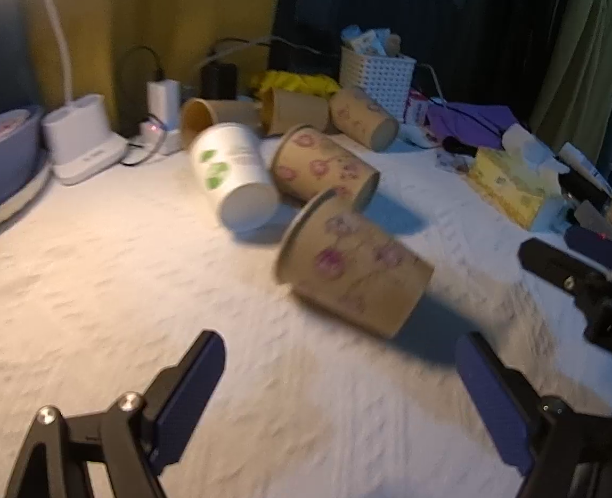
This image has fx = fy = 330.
Quick one: depth of pixel x=264, y=329?
Answer:
In this image, the depth of pixel x=264, y=329 is roughly 20.6 centimetres.
What's the length of the vector from pixel x=264, y=329 to pixel x=280, y=262?
Answer:
Pixel x=264, y=329 and pixel x=280, y=262 sit about 4.8 centimetres from each other.
For this image, determine the depth of pixel x=302, y=41.
Answer:
The camera sees pixel x=302, y=41 at a depth of 50.7 centimetres.
What distance is pixel x=156, y=273 from the camera at?
Answer:
Pixel x=156, y=273 lies at roughly 23.1 centimetres from the camera.
How far is it from pixel x=302, y=41 over to pixel x=77, y=308?
Answer:
As the crow flies, pixel x=302, y=41 to pixel x=77, y=308 is 54.5 centimetres.
What's the z-distance of pixel x=179, y=183 from the camera?
Answer:
Along the camera's viewing axis, pixel x=179, y=183 is 32.7 centimetres out.
